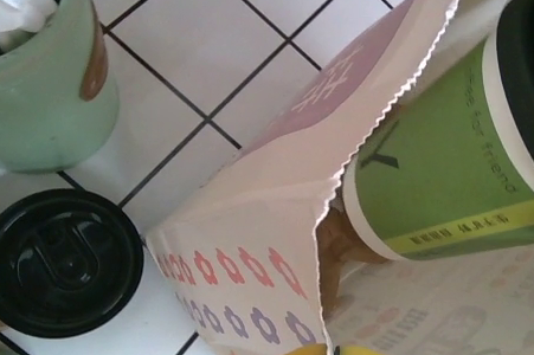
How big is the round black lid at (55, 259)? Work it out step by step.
Physical size ≈ 9.3 cm
Endpoints: (5, 209), (113, 317)
Size in the image = √((113 - 5)² + (317 - 209)²) = 153 px
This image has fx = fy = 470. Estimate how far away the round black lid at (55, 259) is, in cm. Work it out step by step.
Distance = focal length × physical size / size in the image = 470 × 9.3 / 153 = 28.6 cm
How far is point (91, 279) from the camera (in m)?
0.296
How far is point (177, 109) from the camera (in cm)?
35.5
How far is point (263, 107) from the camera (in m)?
0.377
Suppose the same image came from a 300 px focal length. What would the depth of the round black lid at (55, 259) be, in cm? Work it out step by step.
Distance = focal length × physical size / size in the image = 300 × 9.3 / 153 = 18.2 cm
